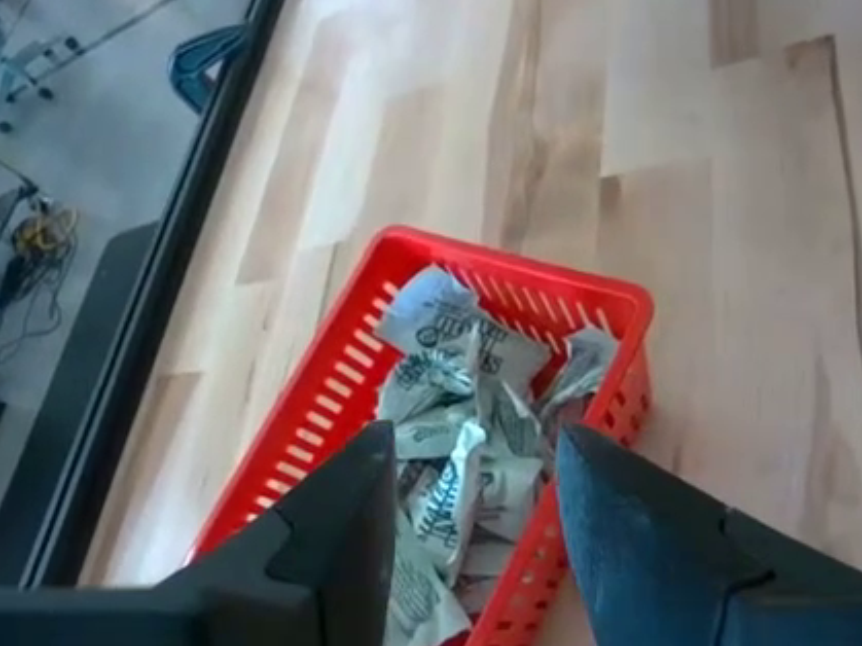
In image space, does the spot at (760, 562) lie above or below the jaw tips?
below

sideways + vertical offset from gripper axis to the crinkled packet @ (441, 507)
0.1 inches left / 2.3 inches down

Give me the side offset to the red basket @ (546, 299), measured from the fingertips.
1.2 inches right

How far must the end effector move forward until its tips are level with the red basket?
approximately 4.1 inches

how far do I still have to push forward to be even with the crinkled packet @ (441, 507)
approximately 2.7 inches

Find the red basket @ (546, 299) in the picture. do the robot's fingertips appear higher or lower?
lower

